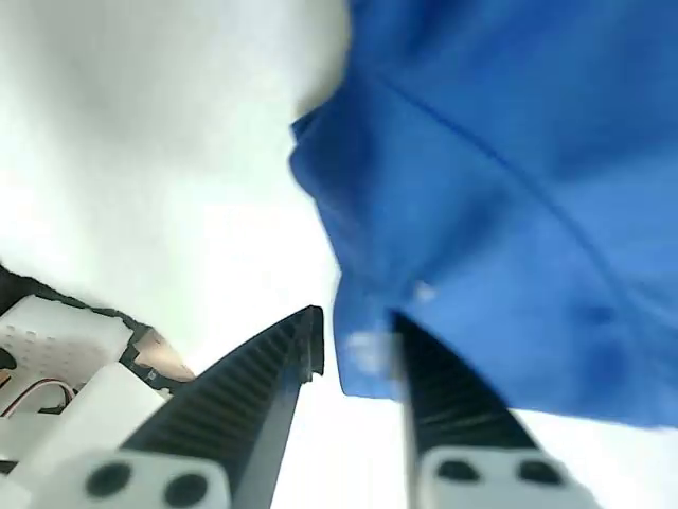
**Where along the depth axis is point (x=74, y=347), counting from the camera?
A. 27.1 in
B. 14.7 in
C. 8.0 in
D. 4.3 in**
C. 8.0 in

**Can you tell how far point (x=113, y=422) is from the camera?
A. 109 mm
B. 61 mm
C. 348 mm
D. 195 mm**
D. 195 mm

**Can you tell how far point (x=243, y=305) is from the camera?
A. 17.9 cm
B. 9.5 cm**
A. 17.9 cm

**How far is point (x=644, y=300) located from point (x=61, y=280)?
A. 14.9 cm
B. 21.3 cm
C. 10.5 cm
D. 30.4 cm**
B. 21.3 cm

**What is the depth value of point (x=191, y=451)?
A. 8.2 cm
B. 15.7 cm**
A. 8.2 cm

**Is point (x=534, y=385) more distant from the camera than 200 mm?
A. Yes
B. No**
B. No

